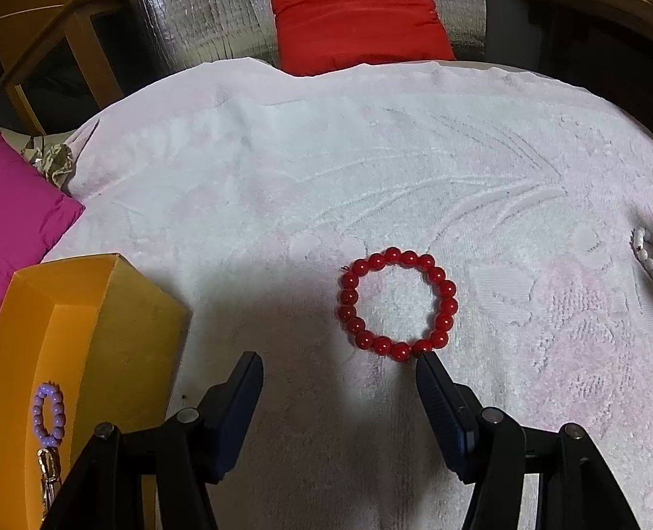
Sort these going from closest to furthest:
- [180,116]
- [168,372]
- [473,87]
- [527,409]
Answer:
1. [527,409]
2. [168,372]
3. [473,87]
4. [180,116]

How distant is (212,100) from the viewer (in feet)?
1.264

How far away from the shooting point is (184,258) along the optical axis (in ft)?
0.690

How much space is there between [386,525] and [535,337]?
0.114 meters

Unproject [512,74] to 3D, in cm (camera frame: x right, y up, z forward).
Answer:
(30.1, 32.2, 35.2)

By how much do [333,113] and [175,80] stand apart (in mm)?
378

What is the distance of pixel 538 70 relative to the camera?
2.198ft

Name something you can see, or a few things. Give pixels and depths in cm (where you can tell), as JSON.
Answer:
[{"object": "red cushion", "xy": [357, 12]}, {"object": "red bracelet", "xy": [397, 306]}, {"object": "white terry towel", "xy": [385, 179], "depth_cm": 21.1}, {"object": "silver quilted foil sheet", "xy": [210, 8]}, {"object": "orange box", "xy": [74, 331]}, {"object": "metal clasp", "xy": [45, 474]}]

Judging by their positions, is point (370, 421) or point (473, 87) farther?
point (473, 87)

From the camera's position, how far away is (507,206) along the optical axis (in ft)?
0.569

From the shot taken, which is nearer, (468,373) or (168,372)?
(468,373)

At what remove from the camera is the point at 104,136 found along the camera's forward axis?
0.410m

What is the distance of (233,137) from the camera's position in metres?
0.324

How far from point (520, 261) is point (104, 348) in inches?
8.56

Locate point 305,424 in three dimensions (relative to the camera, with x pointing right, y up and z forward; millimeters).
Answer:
(-10, -73, 124)

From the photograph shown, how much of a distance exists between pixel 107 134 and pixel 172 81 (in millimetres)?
160

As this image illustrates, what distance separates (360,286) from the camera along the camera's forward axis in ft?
0.524

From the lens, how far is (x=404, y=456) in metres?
0.106
